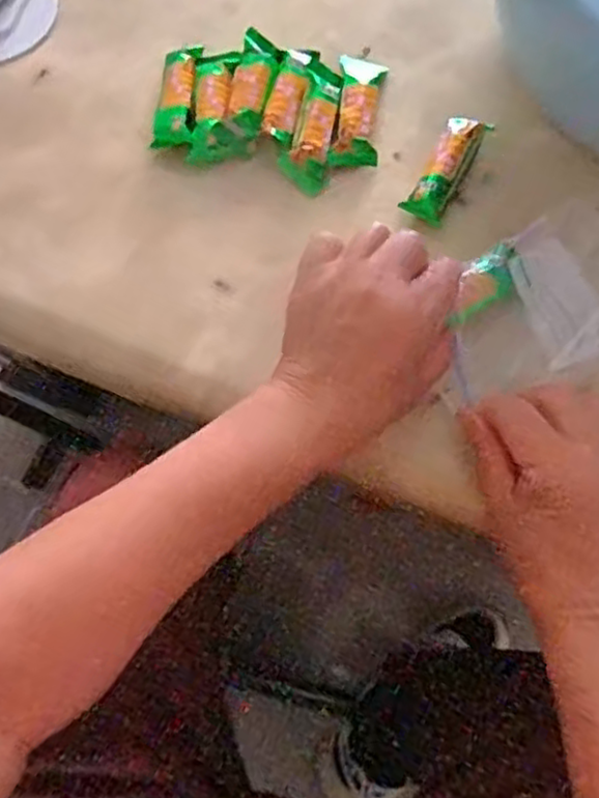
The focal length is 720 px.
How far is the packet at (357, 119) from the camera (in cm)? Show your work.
Opposite edges: (363, 58), (350, 169)
Actual size ≈ 7.4 cm
Size in the image = sqrt((363 - 350)^2 + (169 - 58)^2) = 112 px
Depth = focal length * actual size / size in the image = 720 * 7.4 / 112 = 47.6 cm
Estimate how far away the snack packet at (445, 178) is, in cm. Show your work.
Opposite edges: (476, 120), (417, 220)
Actual size ≈ 7.5 cm
Size in the image = sqrt((476 - 417)^2 + (220 - 120)^2) = 116 px
Depth = focal length * actual size / size in the image = 720 * 7.5 / 116 = 46.6 cm
